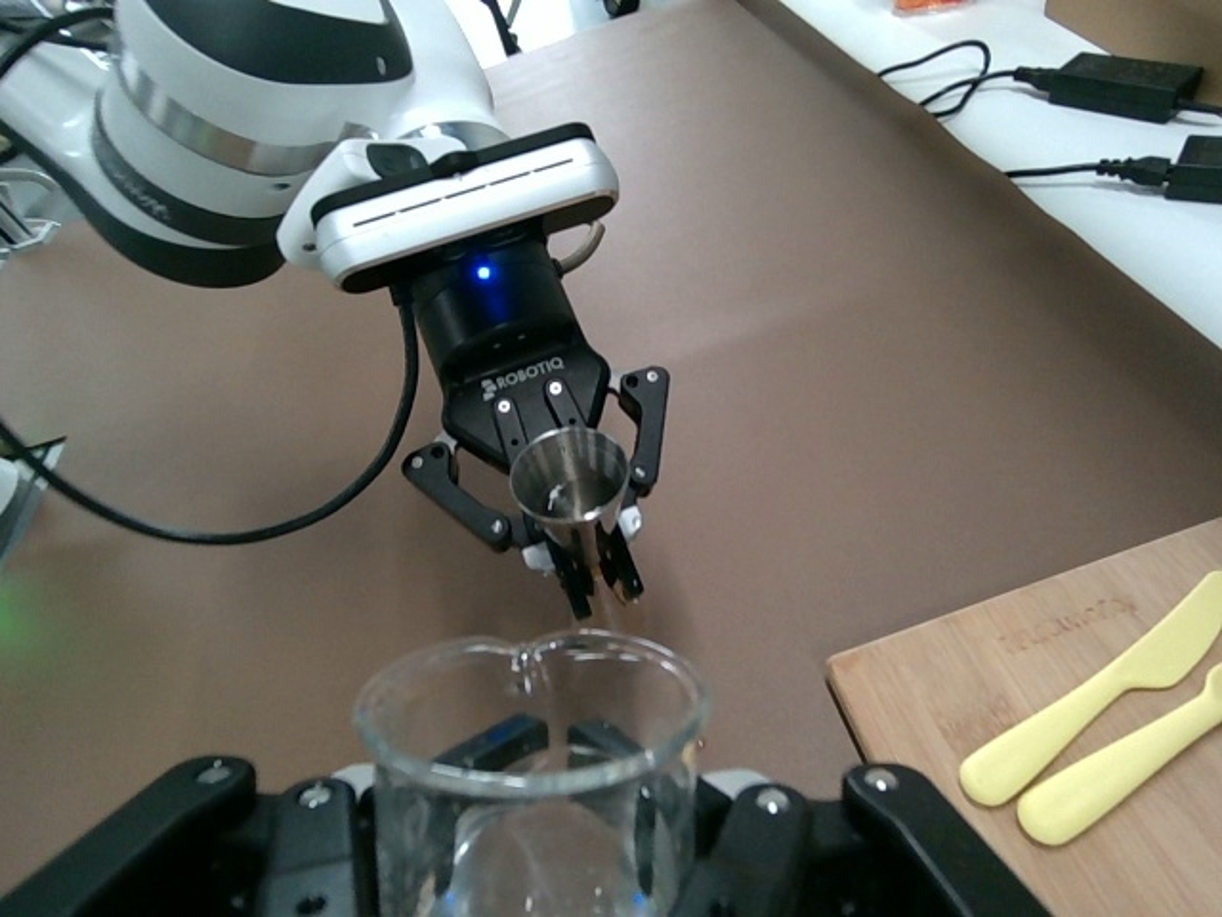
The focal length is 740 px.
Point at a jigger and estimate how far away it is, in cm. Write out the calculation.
Location: (569, 476)
Edge pixels: (547, 534), (590, 429)
Apparent span = √((590 - 547)² + (534 - 429)²) = 113 px
True span ≈ 4.3 cm
Depth = focal length × true span / apparent span = 740 × 4.3 / 113 = 28.2 cm
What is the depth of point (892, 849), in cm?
9.5
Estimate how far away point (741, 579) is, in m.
0.449
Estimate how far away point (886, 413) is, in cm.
50.2
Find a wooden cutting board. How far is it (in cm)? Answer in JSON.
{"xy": [927, 692], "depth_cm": 36.1}
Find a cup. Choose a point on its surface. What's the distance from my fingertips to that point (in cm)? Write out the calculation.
Where the fingertips would meet: pixel (567, 731), depth ≈ 16.4 cm
Cup: pixel (510, 801), depth ≈ 9.2 cm
Ahead = object depth - fingertip depth = 9.2 - 16.4 = -7.2 cm
Right of the fingertips ≈ -0.2 cm
Down from the fingertips ≈ -1.7 cm
Total distance = √(ahead² + right² + down²) = √((-7.2)² + (-0.2)² + (-1.7)²) = 7.4 cm
